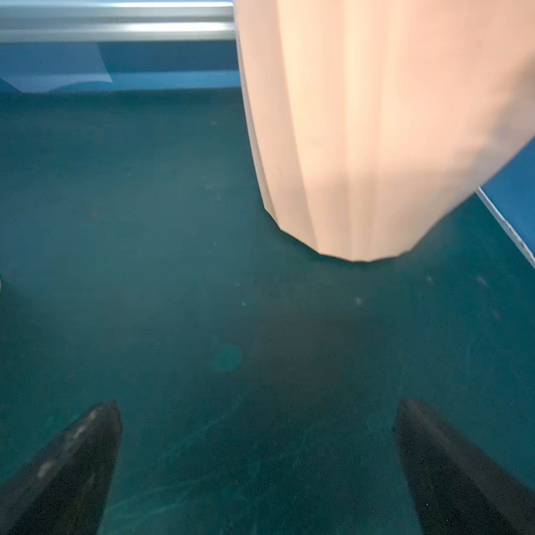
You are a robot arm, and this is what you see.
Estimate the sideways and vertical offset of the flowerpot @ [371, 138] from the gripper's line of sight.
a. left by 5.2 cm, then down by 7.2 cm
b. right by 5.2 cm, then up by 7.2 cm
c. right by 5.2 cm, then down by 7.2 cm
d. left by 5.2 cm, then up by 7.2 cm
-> b
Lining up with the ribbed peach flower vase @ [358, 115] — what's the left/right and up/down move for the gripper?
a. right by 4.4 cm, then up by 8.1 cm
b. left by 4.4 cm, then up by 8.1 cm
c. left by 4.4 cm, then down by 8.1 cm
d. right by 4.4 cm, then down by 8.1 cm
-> a
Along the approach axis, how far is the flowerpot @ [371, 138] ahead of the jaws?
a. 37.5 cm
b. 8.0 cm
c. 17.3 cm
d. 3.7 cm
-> b
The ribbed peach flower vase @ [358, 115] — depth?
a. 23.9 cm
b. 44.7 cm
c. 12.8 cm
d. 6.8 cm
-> c
